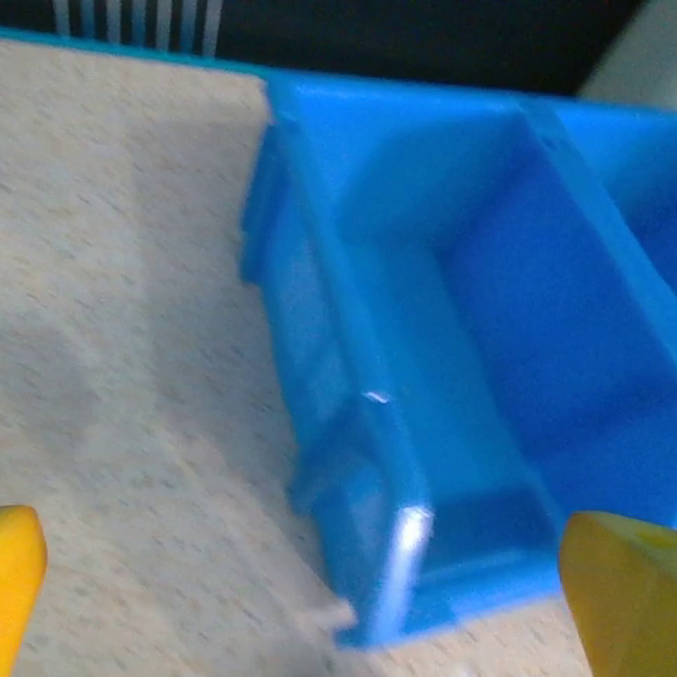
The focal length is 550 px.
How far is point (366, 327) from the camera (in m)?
0.192
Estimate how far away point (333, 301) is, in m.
0.198
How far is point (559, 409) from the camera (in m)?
0.282
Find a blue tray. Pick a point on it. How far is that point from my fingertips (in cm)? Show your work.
Where the fingertips would meet: at (299, 539), depth: about 9.3 cm
Blue tray: at (494, 274), depth: about 33.0 cm
Ahead = object depth - fingertip depth = 33.0 - 9.3 = 23.7 cm
Right of the fingertips: about 12.1 cm
Down from the fingertips: about -7.2 cm
Distance = sqrt(ahead^2 + right^2 + down^2) = sqrt(23.7^2 + 12.1^2 + (-7.2)^2) = 27.6 cm
